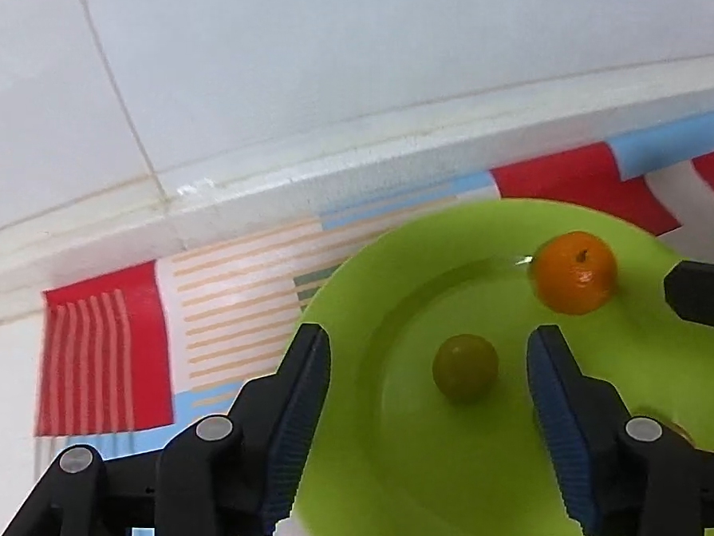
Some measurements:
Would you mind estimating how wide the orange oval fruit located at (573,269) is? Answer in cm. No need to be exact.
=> roughly 4 cm
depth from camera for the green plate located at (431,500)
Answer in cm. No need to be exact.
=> roughly 17 cm
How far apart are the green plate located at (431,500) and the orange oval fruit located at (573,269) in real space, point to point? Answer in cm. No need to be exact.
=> roughly 12 cm
